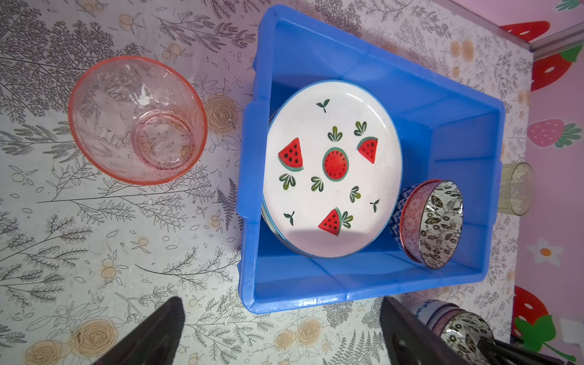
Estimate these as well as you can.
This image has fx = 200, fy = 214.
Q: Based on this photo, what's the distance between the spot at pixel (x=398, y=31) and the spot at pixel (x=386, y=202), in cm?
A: roughly 27.4 cm
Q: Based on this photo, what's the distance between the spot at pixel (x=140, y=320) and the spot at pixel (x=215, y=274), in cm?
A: roughly 9.0 cm
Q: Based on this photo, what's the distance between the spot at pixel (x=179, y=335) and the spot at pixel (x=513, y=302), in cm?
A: roughly 88.2 cm
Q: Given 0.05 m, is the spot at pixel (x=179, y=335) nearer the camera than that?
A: no
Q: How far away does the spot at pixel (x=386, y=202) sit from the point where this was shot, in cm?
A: roughly 29.4 cm
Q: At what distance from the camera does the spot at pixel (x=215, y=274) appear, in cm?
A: roughly 25.9 cm
